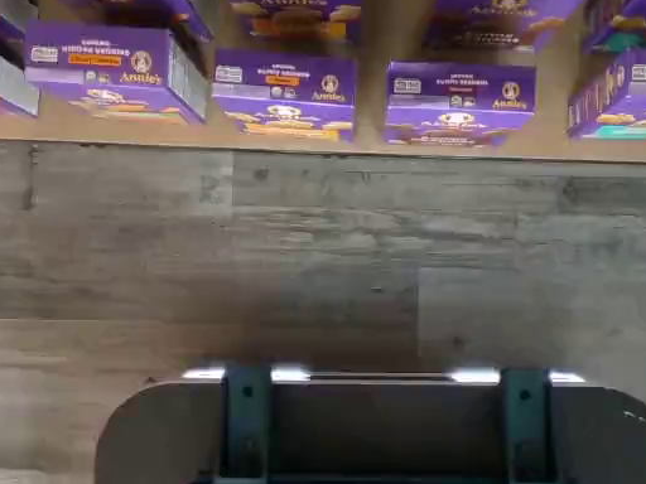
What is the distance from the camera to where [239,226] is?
1005 mm

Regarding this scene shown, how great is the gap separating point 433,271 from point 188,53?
1.338ft

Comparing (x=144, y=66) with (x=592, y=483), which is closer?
(x=592, y=483)

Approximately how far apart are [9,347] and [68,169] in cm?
24.9

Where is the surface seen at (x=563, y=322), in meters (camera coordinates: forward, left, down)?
(0.986, -0.313, 0.104)

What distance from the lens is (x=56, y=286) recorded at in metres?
1.015

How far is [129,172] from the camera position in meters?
1.012

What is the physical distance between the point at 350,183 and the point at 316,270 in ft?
0.404

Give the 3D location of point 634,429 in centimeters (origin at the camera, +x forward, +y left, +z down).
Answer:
(65.1, -26.8, 16.1)

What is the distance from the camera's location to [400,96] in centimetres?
73.0

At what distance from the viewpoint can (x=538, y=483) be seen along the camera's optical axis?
0.606 m

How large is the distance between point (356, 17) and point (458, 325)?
41.1 cm

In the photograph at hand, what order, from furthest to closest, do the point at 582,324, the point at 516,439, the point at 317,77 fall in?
the point at 582,324
the point at 317,77
the point at 516,439

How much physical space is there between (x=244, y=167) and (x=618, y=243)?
0.498 metres

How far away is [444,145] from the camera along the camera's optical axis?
90.9 cm

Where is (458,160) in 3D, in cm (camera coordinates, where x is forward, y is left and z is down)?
(99.7, -17.7, -10.6)

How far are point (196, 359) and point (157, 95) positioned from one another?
0.381 metres

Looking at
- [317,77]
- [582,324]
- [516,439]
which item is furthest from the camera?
[582,324]

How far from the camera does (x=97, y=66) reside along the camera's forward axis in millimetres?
735

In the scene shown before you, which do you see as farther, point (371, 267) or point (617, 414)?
point (371, 267)

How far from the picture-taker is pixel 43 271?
1016 mm

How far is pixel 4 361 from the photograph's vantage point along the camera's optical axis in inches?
39.98

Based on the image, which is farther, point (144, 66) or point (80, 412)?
point (80, 412)
